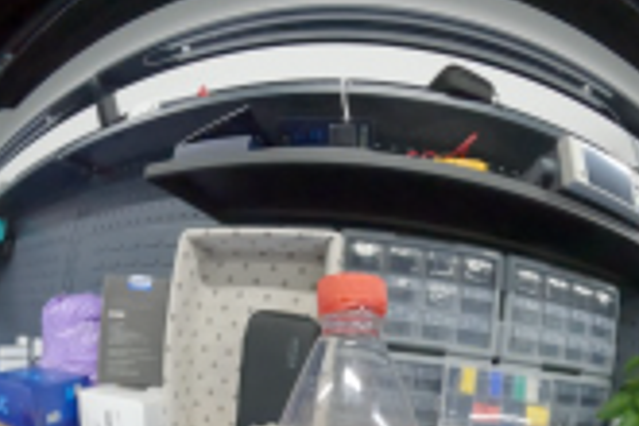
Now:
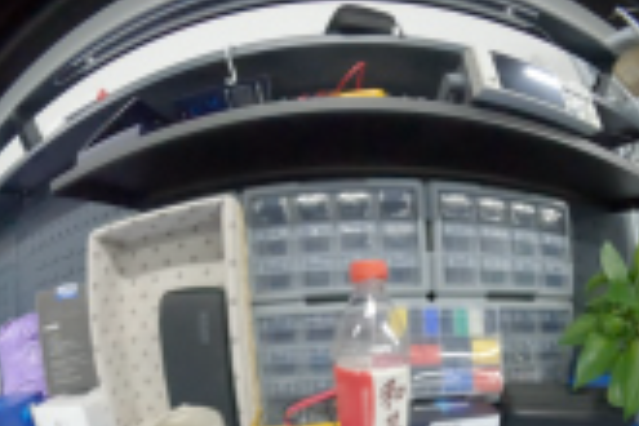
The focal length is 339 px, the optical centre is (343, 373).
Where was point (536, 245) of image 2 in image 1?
[588, 325]
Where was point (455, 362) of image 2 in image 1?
[510, 423]
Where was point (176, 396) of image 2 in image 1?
[245, 414]
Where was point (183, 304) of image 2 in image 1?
[276, 326]
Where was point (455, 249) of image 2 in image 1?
[521, 321]
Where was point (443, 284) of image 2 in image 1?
[507, 351]
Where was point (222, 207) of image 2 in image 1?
[331, 242]
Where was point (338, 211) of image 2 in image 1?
[427, 268]
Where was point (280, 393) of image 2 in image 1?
out of view
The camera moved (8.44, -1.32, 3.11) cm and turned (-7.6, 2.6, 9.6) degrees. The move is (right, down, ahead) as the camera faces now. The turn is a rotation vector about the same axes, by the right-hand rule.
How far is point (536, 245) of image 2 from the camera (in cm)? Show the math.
In image 1: (588, 325)
Lens distortion: too large to triangulate
Depth by eye ≈ 47.8 cm
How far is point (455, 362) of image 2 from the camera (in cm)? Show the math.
In image 1: (510, 423)
Lens distortion: too large to triangulate
Depth by eye ≈ 46.6 cm
